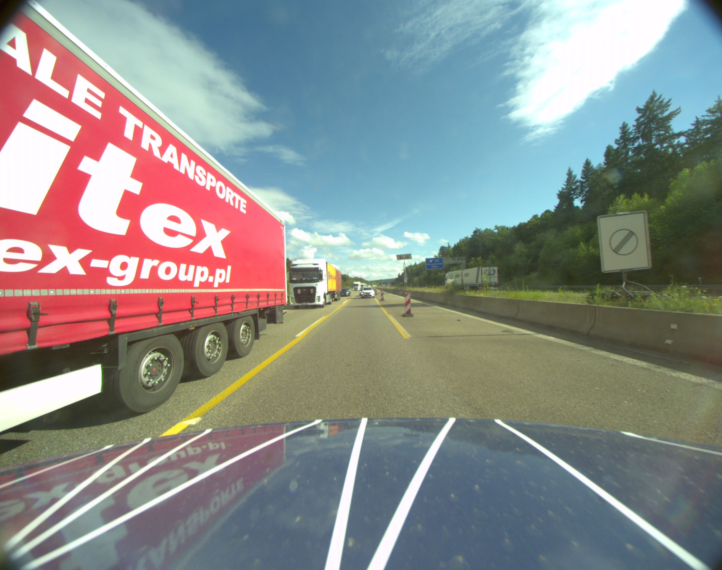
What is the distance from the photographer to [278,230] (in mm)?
8422

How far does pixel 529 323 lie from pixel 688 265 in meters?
24.3

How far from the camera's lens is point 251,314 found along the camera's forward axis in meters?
6.24

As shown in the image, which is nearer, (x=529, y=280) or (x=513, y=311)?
(x=513, y=311)

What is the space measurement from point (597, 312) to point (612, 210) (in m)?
31.2

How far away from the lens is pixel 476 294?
50.9 feet

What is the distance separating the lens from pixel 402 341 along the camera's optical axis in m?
7.65

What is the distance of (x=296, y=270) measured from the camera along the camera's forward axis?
1967 cm

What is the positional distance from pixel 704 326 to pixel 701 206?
25626 mm

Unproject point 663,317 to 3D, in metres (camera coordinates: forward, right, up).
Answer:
(5.37, 6.39, -0.69)

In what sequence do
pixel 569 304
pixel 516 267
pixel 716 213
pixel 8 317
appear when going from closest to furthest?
pixel 8 317, pixel 569 304, pixel 716 213, pixel 516 267

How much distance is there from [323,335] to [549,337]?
23.1 ft

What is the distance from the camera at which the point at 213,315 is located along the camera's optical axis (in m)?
4.72

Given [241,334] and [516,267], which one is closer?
[241,334]

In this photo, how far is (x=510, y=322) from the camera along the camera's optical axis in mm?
10360

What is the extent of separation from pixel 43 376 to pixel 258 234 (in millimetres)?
4776

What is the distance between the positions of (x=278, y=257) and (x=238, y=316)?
321cm

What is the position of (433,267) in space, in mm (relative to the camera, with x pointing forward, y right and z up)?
(69860, 19598, 4727)

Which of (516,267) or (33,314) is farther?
(516,267)

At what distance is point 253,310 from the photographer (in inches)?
252

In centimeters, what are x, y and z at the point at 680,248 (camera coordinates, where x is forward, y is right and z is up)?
(2152, 2699, 309)

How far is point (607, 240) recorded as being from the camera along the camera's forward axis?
712 cm

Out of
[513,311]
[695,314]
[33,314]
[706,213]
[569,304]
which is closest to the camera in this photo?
[33,314]
